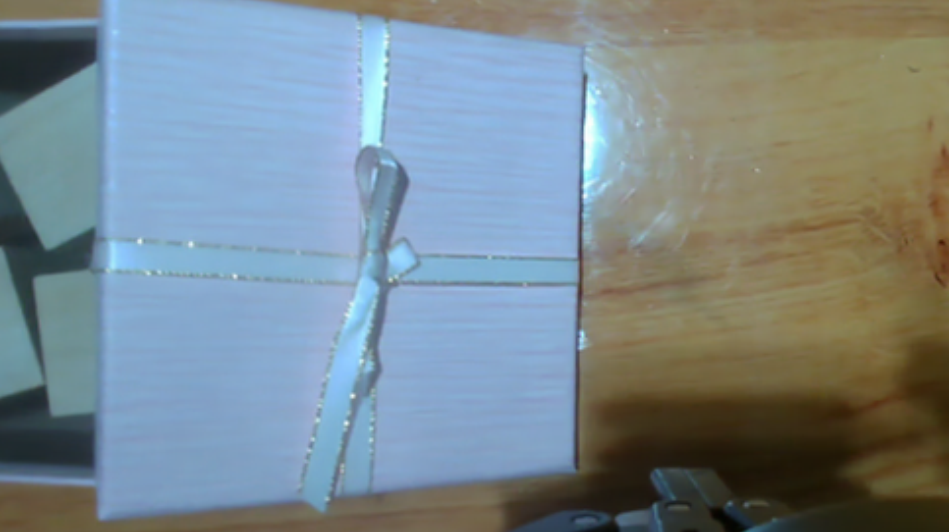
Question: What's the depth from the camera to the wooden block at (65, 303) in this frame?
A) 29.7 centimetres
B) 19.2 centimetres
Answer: A) 29.7 centimetres

